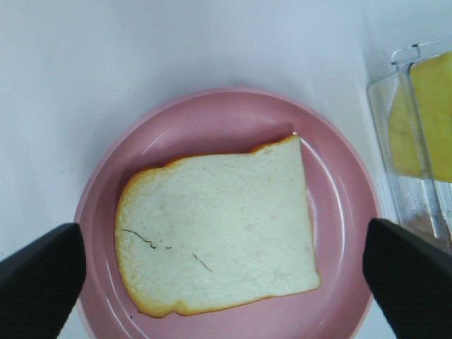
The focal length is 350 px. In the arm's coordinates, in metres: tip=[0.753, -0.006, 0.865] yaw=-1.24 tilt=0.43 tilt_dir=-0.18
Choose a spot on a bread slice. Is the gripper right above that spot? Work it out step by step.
Bread slice: pixel (214, 229)
Going straight down, the gripper lands at: (184, 203)
Offset right in the image ≈ 0.020 m
Offset up in the image ≈ -0.019 m
Image right, in the arm's axes = (cos(yaw), sin(yaw)) = (cos(-1.24), sin(-1.24)) = (0.325, -0.946)
Image up, in the arm's axes = (-sin(yaw), cos(yaw)) = (0.946, 0.325)
Move = offset right · image right + offset up · image up = 0.020 · (0.325, -0.946) + (-0.019) · (0.946, 0.325) = (-0.011, -0.025) m
New position = tip + move = (0.753, -0.006) + (-0.011, -0.025) = (0.742, -0.031) m
Length of the move = √((-0.011)² + (-0.025)²) = 0.027 m
Lined up (within 0.02 m)? 0.027 ≥ 0.02, so no
